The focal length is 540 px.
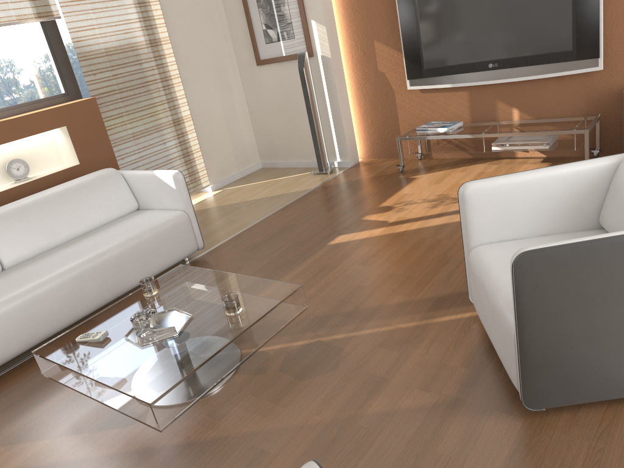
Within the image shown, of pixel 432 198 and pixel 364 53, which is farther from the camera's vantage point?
pixel 364 53

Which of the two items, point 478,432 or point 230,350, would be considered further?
point 230,350

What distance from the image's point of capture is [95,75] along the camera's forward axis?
453 cm

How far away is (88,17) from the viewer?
14.6 feet

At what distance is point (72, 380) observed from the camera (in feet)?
7.84

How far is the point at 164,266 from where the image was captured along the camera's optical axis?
367 centimetres

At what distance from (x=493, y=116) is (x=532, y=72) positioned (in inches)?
19.9

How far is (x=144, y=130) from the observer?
4.94 meters

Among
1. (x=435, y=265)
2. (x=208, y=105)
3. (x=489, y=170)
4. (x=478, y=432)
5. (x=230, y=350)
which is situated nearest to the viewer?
(x=478, y=432)

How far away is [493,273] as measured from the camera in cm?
212

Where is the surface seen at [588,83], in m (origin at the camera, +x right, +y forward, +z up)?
(2.11, 4.12, 1.15)

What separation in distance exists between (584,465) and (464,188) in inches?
44.4

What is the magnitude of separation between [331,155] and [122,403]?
3.83m

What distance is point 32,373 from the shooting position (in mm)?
2883

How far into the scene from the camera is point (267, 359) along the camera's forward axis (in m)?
2.56

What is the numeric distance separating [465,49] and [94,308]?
3.47 meters

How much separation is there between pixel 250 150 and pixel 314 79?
119cm

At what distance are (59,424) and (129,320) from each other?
0.54m

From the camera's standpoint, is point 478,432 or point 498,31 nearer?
point 478,432

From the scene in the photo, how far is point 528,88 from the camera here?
439 centimetres

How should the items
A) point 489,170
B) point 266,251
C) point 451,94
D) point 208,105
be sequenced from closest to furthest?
1. point 266,251
2. point 489,170
3. point 451,94
4. point 208,105

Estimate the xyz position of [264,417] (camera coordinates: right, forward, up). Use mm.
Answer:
(-193, 2180, -741)

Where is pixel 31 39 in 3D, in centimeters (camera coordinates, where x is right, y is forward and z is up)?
(-226, 436, 157)
